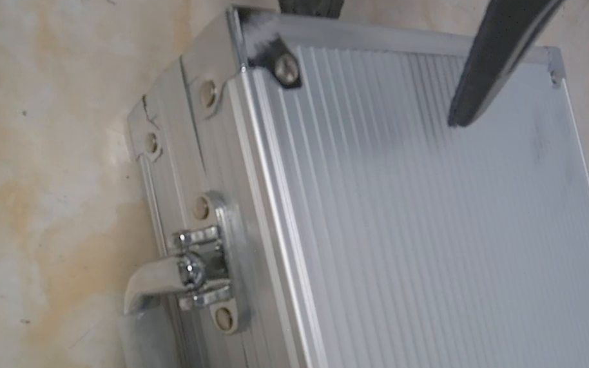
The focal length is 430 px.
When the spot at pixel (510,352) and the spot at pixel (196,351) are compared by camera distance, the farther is the spot at pixel (510,352).
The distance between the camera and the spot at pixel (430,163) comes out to 6 in.
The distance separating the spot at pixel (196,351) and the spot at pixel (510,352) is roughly 4 in.
